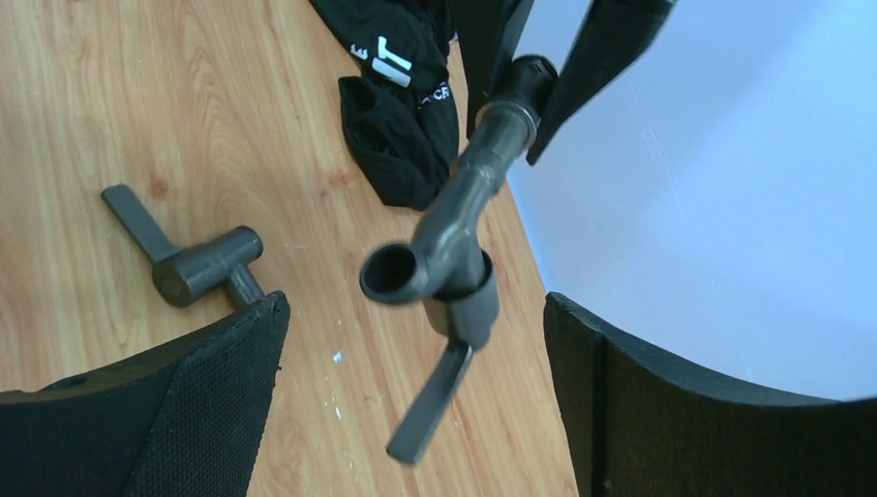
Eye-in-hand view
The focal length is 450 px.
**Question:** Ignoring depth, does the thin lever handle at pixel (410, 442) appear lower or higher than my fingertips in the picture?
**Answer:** Lower.

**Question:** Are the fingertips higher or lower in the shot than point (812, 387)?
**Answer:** Higher.

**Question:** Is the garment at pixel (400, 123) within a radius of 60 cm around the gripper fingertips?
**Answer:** Yep.

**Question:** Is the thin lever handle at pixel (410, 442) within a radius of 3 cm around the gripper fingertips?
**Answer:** Nope.

